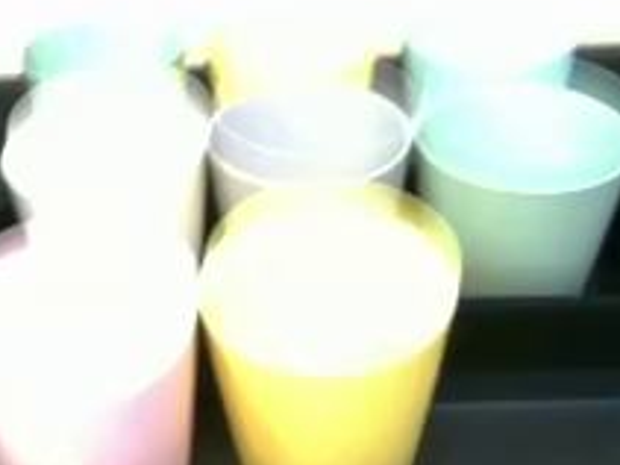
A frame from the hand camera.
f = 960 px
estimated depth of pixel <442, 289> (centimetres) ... 27.9
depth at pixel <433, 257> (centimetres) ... 28.7
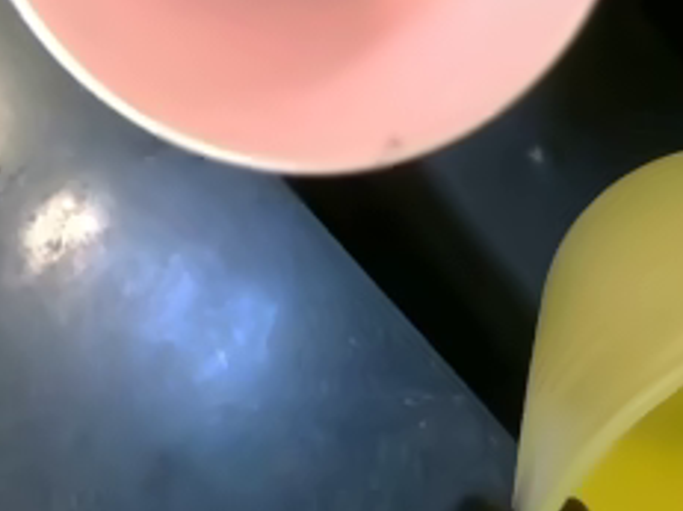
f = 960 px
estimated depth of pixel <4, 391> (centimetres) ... 22.1
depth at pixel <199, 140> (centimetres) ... 12.1
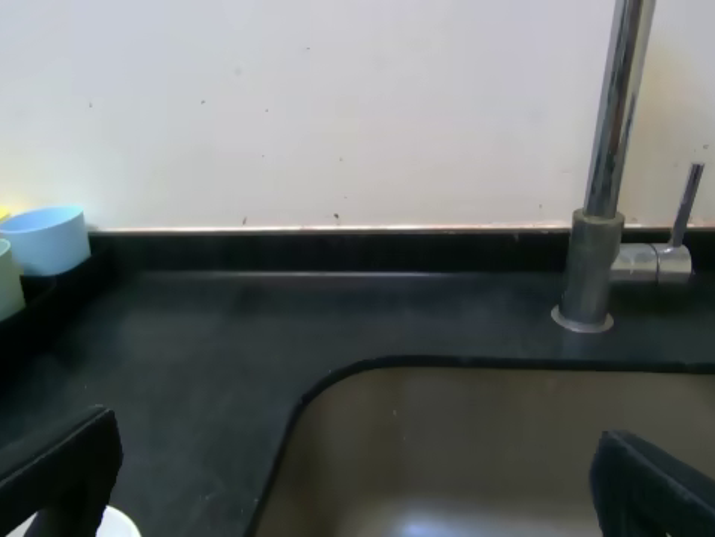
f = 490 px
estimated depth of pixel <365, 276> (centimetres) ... 49.5
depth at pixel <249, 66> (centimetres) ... 44.6
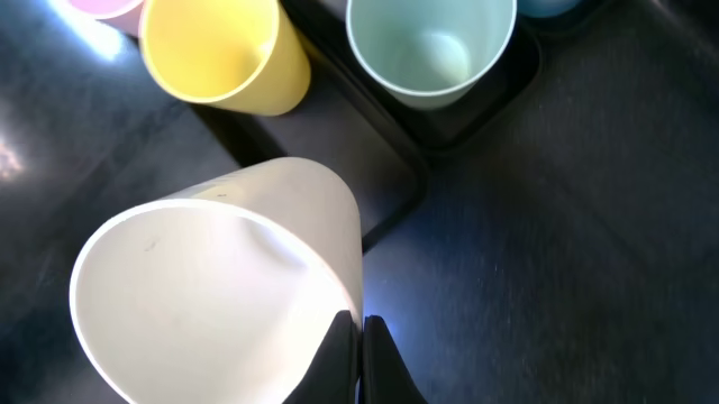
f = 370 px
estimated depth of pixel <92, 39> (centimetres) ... 29.5
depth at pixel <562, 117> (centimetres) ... 22.6
